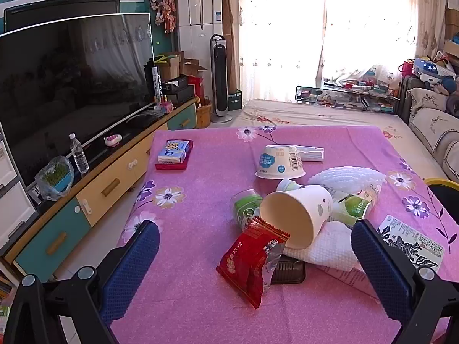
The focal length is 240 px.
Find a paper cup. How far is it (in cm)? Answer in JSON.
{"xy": [299, 213], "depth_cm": 25.2}
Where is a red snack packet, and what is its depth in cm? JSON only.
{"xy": [248, 264], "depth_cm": 23.2}
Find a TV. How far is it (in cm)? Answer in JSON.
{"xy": [59, 78], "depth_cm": 100.6}
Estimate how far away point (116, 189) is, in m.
1.271
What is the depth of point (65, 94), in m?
1.079
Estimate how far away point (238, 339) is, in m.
0.199
